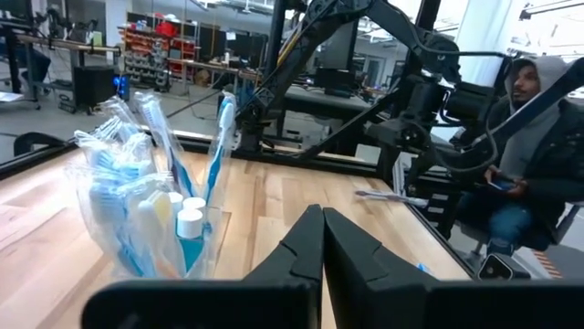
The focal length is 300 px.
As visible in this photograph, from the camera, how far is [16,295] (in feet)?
0.83

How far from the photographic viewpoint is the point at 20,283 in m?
0.27

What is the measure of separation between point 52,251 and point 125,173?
248mm

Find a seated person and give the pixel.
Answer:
[538,137]

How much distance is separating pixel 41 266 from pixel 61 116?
3.48 metres

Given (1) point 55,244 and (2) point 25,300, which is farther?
(1) point 55,244

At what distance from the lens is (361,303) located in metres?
0.06

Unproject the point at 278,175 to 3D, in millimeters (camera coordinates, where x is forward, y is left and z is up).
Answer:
(528, 28, -15)

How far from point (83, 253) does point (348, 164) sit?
1.541 feet

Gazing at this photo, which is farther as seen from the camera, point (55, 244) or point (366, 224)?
point (366, 224)

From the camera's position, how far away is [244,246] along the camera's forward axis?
13.67 inches

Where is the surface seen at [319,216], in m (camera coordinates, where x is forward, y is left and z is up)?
(0.096, -0.008, -0.016)

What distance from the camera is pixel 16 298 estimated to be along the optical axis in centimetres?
25.1

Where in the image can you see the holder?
[151, 224]

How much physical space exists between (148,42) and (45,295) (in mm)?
4108

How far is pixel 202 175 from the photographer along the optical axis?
0.50 m

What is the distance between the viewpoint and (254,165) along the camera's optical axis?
0.56 meters

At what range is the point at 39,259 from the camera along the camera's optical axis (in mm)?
293

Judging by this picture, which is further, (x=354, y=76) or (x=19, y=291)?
(x=354, y=76)
